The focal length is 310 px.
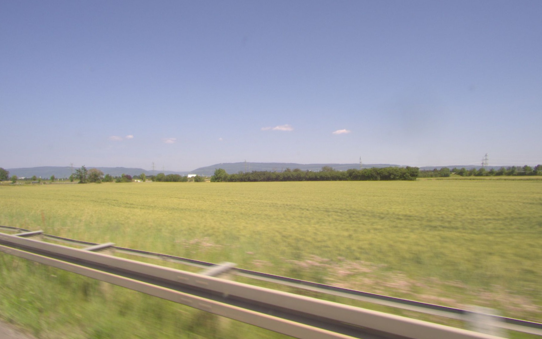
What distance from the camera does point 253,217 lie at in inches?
733

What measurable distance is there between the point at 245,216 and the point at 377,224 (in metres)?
7.40

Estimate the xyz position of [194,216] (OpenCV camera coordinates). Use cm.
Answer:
(-452, 264, 1834)

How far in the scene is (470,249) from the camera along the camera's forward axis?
8586 mm

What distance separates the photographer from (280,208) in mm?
24433

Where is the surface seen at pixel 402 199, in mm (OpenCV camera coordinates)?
(13893, 3029, 32979)

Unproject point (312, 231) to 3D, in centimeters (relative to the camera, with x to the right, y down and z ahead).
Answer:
(157, 225, 1172)

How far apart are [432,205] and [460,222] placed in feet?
33.3

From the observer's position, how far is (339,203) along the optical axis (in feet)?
88.2

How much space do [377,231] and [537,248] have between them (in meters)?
5.01

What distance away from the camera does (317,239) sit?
987cm

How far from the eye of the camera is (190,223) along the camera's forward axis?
1316cm

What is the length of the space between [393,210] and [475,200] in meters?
15.5

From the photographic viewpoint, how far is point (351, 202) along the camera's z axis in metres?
28.2

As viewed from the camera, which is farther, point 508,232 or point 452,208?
point 452,208

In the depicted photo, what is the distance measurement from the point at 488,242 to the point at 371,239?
13.9ft

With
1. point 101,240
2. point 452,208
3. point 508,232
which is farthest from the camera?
point 452,208

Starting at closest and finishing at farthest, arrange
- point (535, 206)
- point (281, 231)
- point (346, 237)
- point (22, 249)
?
point (22, 249) < point (346, 237) < point (281, 231) < point (535, 206)

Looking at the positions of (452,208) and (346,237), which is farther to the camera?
(452,208)

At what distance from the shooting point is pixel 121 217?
15810 mm

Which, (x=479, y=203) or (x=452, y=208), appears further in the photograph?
(x=479, y=203)

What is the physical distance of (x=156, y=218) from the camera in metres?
15.6

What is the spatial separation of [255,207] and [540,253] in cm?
1878
